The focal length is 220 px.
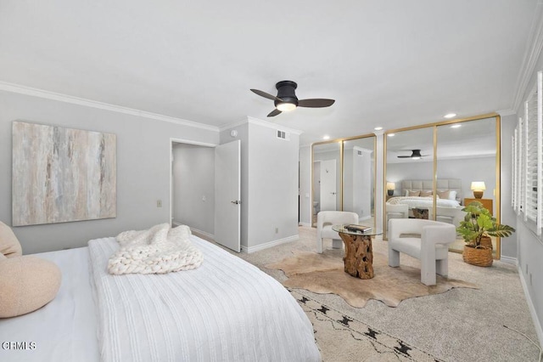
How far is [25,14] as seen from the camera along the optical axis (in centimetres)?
157

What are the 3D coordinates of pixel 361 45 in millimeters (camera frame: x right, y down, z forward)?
(765, -1145, 1896)

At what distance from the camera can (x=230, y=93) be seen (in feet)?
9.54

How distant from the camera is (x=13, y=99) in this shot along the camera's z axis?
107 inches

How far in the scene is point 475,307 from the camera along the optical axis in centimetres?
230

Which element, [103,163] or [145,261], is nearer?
[145,261]

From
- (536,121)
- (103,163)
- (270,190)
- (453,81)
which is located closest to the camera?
(536,121)

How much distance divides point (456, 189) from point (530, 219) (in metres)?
2.16

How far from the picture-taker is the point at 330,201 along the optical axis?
19.9 feet

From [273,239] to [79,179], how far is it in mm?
3227

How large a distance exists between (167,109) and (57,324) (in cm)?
313

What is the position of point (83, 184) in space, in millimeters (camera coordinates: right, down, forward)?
(-2583, 52, 3080)

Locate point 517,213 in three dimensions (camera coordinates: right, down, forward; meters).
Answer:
(3.28, 0.43, 2.98)

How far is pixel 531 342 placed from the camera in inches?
70.9

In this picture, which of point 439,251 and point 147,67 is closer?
point 147,67

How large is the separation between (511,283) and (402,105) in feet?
8.84

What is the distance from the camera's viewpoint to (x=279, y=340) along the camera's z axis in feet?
4.13

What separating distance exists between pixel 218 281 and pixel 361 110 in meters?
3.28

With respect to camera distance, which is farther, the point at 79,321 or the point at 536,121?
the point at 536,121

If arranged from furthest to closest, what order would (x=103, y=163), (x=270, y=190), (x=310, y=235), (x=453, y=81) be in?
1. (x=310, y=235)
2. (x=270, y=190)
3. (x=103, y=163)
4. (x=453, y=81)

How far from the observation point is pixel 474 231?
11.4 feet

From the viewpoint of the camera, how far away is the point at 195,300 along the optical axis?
3.74ft

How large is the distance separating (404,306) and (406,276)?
806 mm
